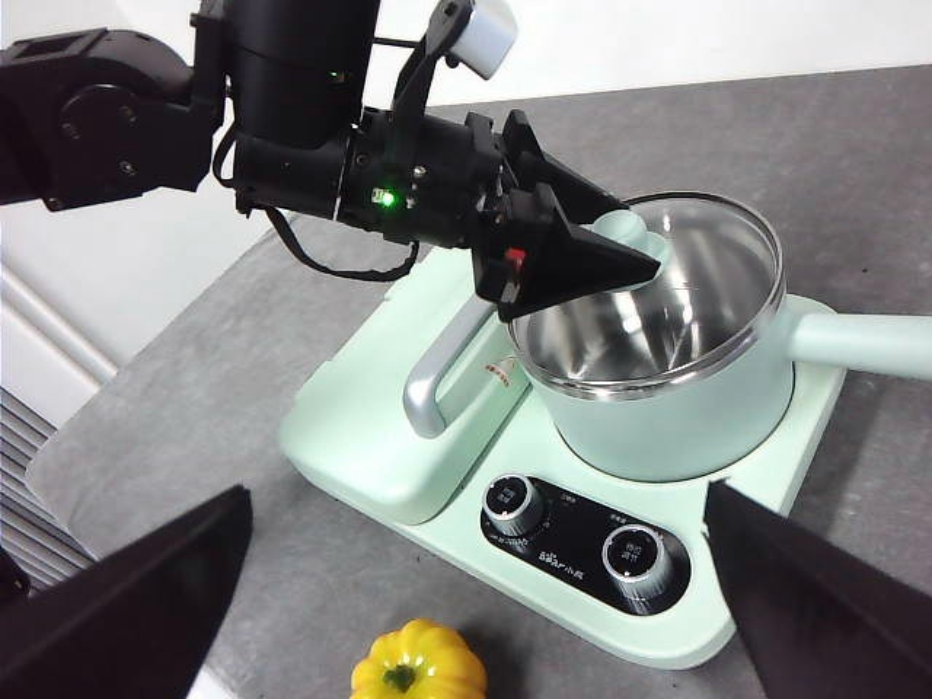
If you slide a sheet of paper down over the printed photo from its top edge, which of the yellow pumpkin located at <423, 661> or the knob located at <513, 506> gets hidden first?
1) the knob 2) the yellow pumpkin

1

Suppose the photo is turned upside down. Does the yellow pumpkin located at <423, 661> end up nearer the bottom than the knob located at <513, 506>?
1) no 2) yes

1

